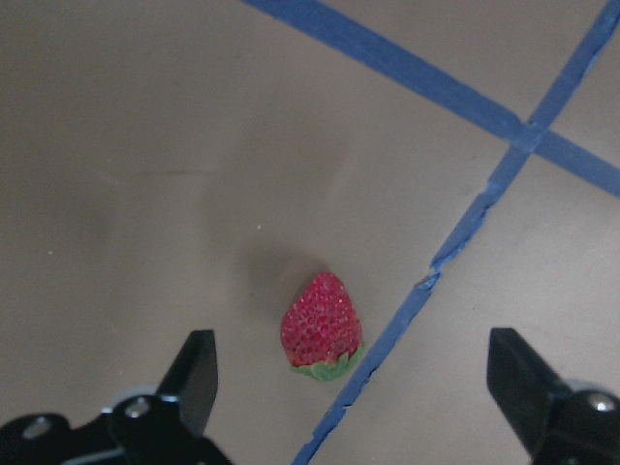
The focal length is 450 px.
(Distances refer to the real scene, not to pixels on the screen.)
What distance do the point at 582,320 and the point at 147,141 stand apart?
0.686 ft

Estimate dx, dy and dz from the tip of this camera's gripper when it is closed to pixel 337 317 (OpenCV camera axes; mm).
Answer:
(-4, -7, 7)

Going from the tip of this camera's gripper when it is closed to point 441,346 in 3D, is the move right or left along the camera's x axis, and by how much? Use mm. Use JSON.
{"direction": "right", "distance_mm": 46}

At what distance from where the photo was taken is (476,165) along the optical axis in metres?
0.168

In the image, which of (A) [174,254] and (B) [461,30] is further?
(A) [174,254]

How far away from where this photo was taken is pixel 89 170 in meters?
0.146

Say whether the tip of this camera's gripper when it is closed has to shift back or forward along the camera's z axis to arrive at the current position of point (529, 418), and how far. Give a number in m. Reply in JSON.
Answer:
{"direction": "back", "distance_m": 0.045}

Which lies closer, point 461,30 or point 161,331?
point 461,30

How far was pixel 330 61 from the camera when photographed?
14.2 cm

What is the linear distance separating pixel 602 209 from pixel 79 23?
20.1cm

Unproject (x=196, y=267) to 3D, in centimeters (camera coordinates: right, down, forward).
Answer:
(-4.6, 1.4, 17.0)

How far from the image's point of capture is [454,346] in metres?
0.213

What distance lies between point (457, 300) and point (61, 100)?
0.549ft

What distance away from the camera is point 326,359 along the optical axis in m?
0.164

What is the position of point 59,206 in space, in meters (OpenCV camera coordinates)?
(-0.086, -0.008, 0.150)

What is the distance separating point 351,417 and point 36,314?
14.8cm

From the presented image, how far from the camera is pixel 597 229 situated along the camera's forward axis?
19.2 cm

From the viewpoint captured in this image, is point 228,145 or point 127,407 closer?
point 127,407

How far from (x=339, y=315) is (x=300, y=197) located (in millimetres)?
45

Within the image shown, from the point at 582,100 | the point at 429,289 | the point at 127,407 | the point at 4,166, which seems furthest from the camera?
the point at 429,289

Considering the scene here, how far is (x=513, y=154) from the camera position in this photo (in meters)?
0.168

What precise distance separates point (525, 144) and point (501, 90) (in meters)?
0.024

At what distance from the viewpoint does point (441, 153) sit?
0.163 meters

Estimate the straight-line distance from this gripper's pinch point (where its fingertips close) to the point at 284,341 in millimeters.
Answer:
27

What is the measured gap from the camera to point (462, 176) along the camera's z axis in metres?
0.169

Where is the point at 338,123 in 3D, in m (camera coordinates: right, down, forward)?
(0.007, -0.036, 0.152)

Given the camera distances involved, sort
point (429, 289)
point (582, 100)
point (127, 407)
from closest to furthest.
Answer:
point (127, 407) → point (582, 100) → point (429, 289)
